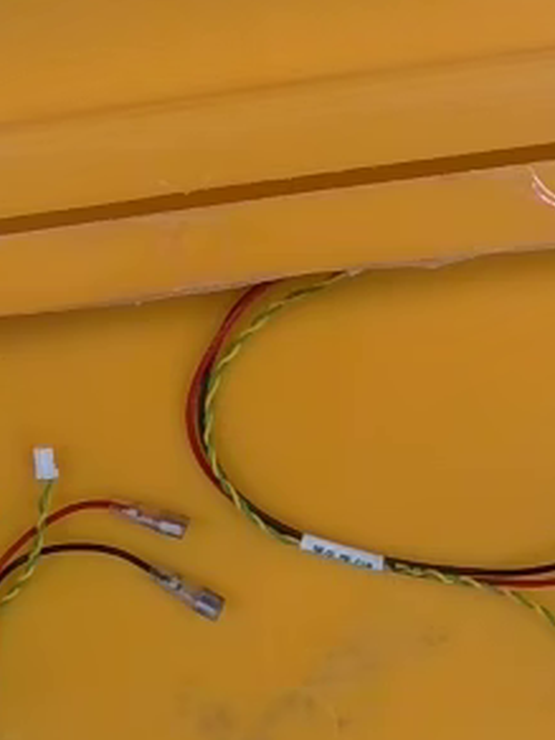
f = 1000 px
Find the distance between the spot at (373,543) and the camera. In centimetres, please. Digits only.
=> 27.3
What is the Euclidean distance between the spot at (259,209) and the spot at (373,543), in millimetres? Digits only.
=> 118
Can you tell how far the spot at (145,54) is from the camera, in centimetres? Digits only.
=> 24.2
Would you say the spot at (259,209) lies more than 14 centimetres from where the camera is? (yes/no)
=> yes
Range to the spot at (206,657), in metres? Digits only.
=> 0.279
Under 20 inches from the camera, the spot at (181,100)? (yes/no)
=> yes
